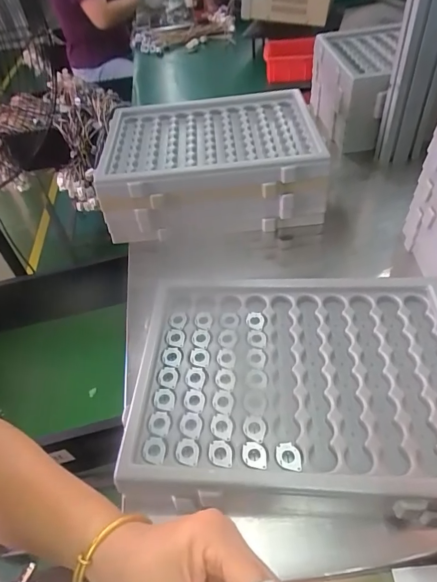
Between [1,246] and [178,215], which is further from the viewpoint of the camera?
[1,246]

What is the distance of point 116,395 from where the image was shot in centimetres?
101.9

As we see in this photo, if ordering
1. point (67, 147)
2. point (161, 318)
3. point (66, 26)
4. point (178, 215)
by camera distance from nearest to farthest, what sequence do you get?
point (161, 318), point (178, 215), point (67, 147), point (66, 26)

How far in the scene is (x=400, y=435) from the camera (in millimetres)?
423

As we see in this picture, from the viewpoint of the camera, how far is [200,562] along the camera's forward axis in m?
0.199

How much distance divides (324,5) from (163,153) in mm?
1242

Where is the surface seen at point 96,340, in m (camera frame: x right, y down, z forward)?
(-0.312, 0.125, 1.006)

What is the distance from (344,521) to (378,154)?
2.525ft

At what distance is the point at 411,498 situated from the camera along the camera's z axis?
14.60 inches

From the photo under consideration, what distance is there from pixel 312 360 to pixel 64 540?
0.341 metres

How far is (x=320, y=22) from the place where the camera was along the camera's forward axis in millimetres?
1602

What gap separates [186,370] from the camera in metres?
0.493

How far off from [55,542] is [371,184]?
919 millimetres

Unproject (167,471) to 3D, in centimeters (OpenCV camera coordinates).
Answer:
(-5.2, 18.5, 40.6)

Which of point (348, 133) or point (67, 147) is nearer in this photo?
point (348, 133)

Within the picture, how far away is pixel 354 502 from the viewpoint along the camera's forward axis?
1.308ft

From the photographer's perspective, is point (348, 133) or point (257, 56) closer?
point (348, 133)

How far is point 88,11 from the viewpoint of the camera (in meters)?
1.752

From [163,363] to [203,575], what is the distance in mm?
316

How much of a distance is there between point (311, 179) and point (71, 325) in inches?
26.83

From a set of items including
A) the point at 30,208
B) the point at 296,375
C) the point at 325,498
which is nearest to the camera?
the point at 325,498

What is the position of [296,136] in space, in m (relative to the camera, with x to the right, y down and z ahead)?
(0.149, -0.294, 0.753)

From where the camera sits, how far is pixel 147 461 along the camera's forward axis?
0.418 metres
